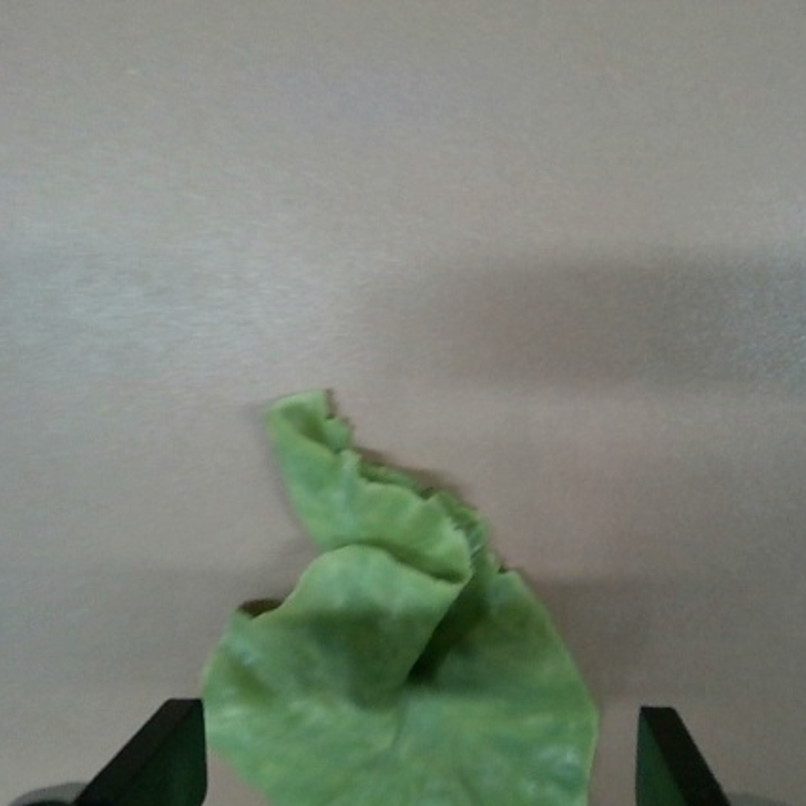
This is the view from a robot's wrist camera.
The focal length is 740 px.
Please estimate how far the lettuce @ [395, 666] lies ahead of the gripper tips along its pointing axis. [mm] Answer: It's 32 mm.
